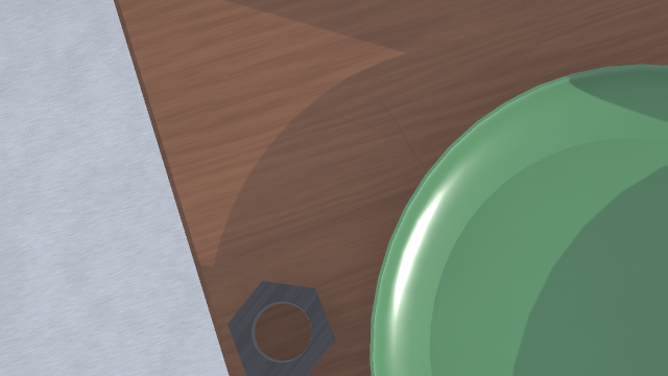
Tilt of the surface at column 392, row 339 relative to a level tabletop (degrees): 32
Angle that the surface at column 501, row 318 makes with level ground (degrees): 0
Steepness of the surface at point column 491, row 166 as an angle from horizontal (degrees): 23
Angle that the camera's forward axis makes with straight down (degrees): 11
